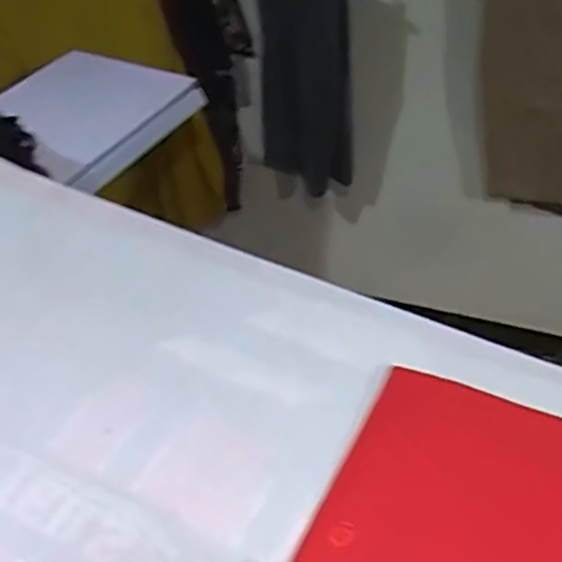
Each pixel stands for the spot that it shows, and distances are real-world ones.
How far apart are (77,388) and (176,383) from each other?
97 mm

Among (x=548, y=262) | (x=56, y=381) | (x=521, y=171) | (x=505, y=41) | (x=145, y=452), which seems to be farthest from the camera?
(x=548, y=262)

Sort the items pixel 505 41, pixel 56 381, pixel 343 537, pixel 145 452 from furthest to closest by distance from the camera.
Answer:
1. pixel 505 41
2. pixel 56 381
3. pixel 145 452
4. pixel 343 537

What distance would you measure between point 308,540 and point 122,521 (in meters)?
0.14

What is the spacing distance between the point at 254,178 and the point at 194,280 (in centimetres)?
116.4

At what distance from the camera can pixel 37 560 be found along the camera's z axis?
0.51 metres

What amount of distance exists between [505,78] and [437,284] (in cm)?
64.2

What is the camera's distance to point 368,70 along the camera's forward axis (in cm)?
145.3

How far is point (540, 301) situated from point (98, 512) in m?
1.47

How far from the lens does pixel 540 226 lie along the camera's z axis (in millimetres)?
1662

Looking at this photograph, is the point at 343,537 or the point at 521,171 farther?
the point at 521,171

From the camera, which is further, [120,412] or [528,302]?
[528,302]

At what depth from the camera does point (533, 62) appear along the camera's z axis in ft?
4.41

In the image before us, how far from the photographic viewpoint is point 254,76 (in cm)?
161.0

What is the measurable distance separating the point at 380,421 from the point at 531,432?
0.12m

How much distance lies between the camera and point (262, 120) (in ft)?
5.51

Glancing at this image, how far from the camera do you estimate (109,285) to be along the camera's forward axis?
27.13 inches

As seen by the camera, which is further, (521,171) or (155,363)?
(521,171)

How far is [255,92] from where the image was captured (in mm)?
1643

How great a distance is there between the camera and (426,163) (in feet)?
5.71

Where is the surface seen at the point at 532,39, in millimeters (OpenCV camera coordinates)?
(475, -456, 1313)

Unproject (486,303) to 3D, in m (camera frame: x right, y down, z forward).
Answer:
(0.552, 0.061, 1.843)

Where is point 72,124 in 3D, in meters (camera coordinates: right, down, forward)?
(-0.306, -0.229, 1.045)
